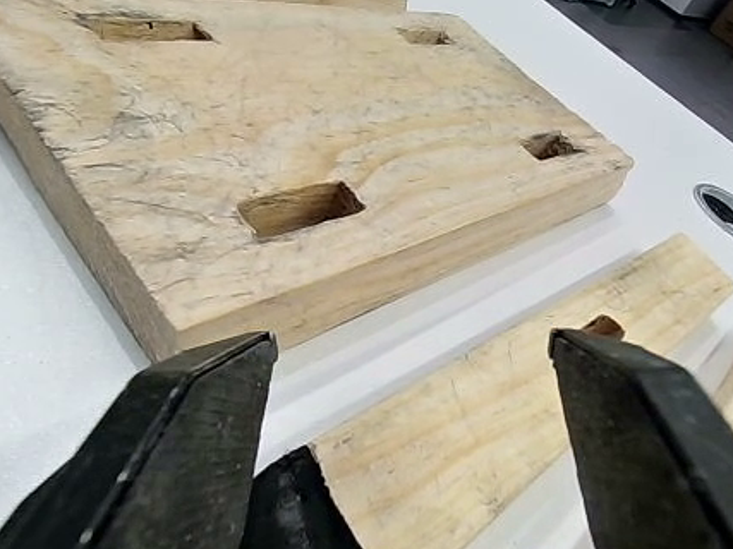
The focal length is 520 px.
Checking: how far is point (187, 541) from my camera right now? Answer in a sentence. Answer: The camera depth at point (187, 541) is 6.7 centimeters.
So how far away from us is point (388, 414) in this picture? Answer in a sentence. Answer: The distance from the camera to point (388, 414) is 11.9 centimeters.
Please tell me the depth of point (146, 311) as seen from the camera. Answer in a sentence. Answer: Point (146, 311) is at a depth of 12.2 centimeters.
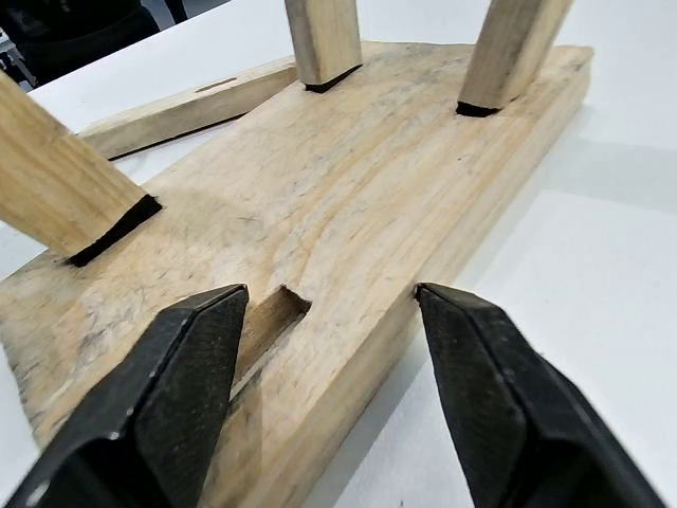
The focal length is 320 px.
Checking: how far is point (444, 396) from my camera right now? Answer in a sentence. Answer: The camera depth at point (444, 396) is 7.8 centimeters.
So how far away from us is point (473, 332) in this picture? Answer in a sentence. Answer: The distance from the camera to point (473, 332) is 6.6 centimeters.
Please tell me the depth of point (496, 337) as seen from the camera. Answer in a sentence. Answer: Point (496, 337) is at a depth of 6.4 centimeters.
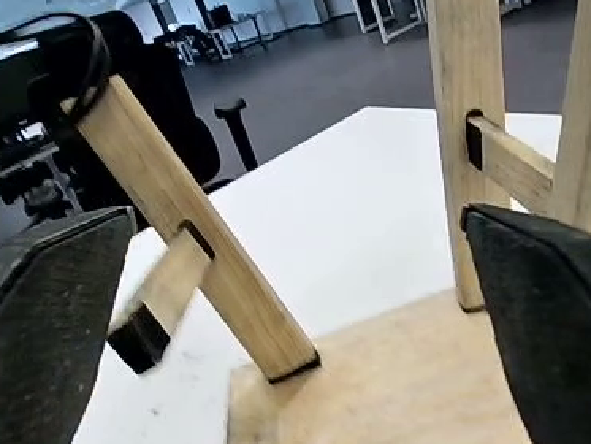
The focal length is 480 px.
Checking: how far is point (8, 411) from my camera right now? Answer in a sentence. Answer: The camera depth at point (8, 411) is 6.3 centimeters.
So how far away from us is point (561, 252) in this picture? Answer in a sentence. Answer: The distance from the camera to point (561, 252) is 6.7 centimeters.
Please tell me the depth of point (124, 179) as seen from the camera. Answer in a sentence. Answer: Point (124, 179) is at a depth of 25.3 centimeters.
